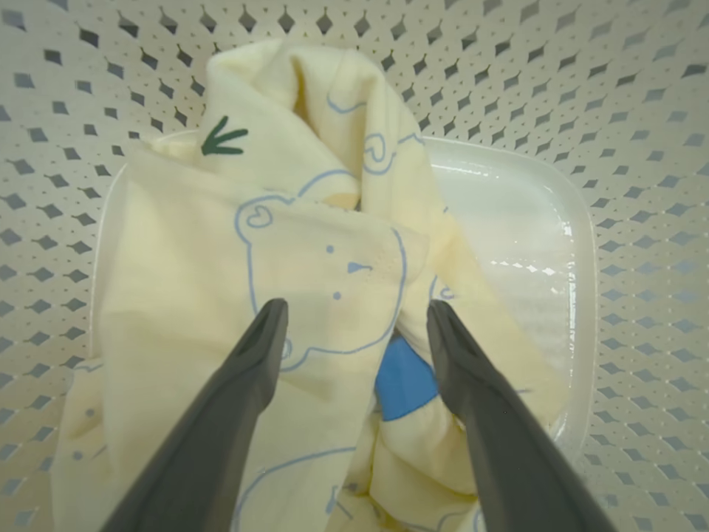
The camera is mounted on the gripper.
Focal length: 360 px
- What distance is the clothes at 300,250 from the camera at, in centimeters? Digits only.
= 13.4
- How far away does the spot at 19,147 sit from the point where this was shot, in centimeters? Digits only.
= 11.6
- Check the photo: how much farther is the spot at 552,320 than the spot at 52,86, in centimeters? Digits only.
= 8.2
- depth of the basket at 700,222
[centimeters] Digits only.
= 13.4
- Tell me the distance from the camera to the spot at 45,455. [centimeters] Digits only.
= 14.0
